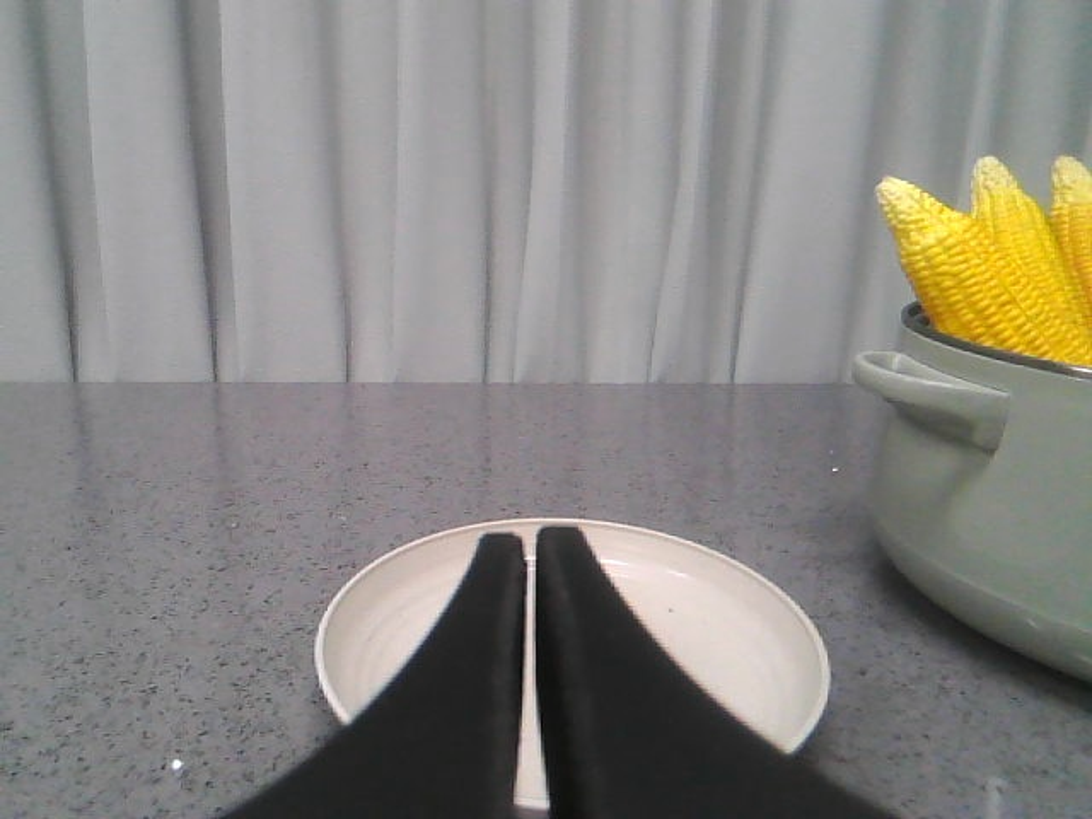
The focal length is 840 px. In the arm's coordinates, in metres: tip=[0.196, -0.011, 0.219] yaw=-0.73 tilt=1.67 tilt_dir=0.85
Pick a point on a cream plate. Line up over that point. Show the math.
Cream plate: at (717, 633)
Going straight down, the gripper lands: below the image
Gap right in the image: about 0.085 m
Gap up in the image: about 0.208 m
Image right, in the arm's axes = (cos(yaw), sin(yaw)) = (cos(-0.73), sin(-0.73)) = (0.745, -0.667)
Image up, in the arm's axes = (-sin(yaw), cos(yaw)) = (0.667, 0.745)
Move = gap right * image right + gap up * image up = 0.085 * (0.745, -0.667) + 0.208 * (0.667, 0.745) = (0.202, 0.098) m
New position = tip + move = (0.196, -0.011) + (0.202, 0.098) = (0.398, 0.087) m
Length of the move = sqrt(0.202^2 + 0.098^2) = 0.225 m
Lined up before moving (within 0.02 m)? 0.225 >= 0.02, so no
